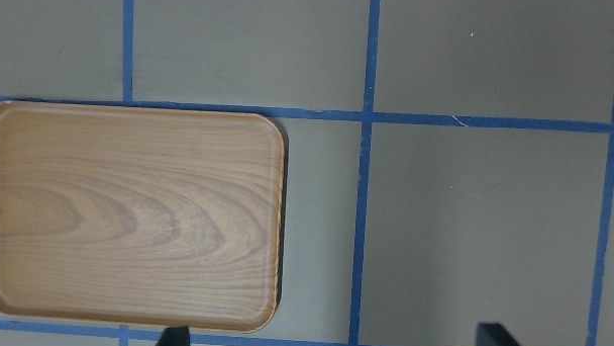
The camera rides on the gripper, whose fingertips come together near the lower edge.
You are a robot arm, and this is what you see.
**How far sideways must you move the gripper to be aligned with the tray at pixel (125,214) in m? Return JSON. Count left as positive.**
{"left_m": 0.190}

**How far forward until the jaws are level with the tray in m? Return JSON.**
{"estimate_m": 0.325}

